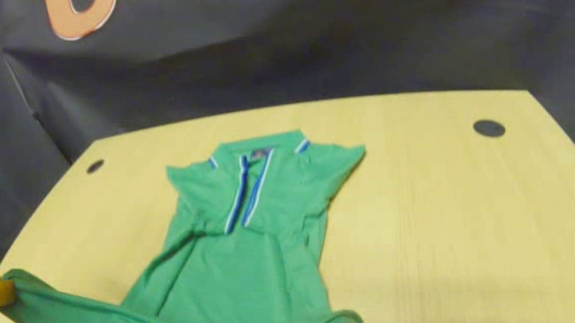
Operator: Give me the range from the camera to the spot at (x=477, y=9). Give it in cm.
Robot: Roughly 43.3 centimetres
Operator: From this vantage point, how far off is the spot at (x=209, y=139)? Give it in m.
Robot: Roughly 0.626 metres
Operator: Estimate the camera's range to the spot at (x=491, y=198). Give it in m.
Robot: Roughly 0.332 metres
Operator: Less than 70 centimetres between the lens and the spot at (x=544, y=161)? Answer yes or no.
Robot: Yes
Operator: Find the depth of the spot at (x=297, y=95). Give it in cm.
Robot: Roughly 68.0 centimetres
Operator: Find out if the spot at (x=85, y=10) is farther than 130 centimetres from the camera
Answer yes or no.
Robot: No
